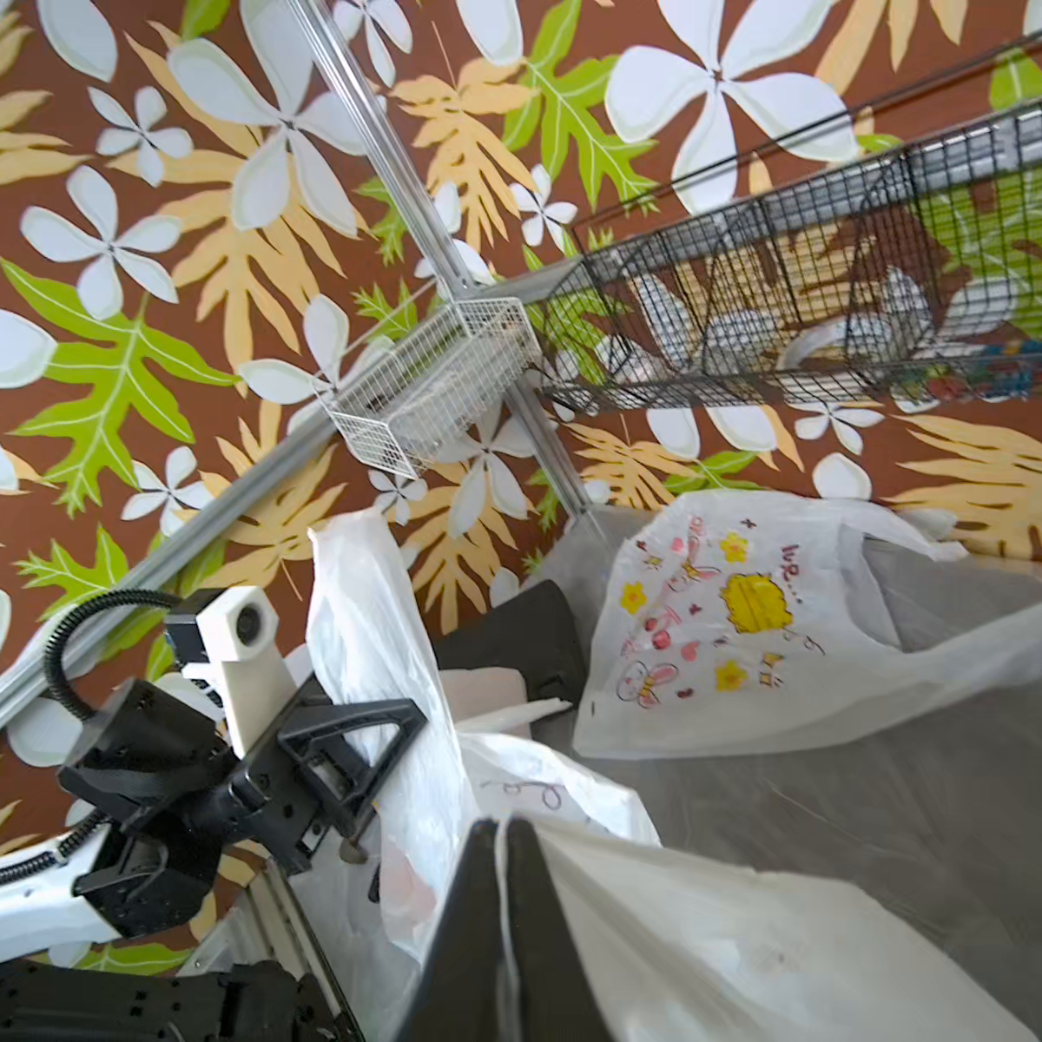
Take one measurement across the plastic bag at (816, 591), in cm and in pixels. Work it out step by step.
Real span ≈ 27.2 cm
Edges: (814, 499), (821, 745)
Span in the image = sqrt((821 - 814)^2 + (745 - 499)^2) = 246 px
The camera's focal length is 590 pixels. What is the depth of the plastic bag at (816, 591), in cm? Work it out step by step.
Distance = focal length * real span / span in the image = 590 * 27.2 / 246 = 65.2 cm
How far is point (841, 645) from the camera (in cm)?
58.6
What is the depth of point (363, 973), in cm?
63.6
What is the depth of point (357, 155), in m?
0.804
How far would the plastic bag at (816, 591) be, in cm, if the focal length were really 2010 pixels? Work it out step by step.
Distance = focal length * real span / span in the image = 2010 * 27.2 / 246 = 222.2 cm
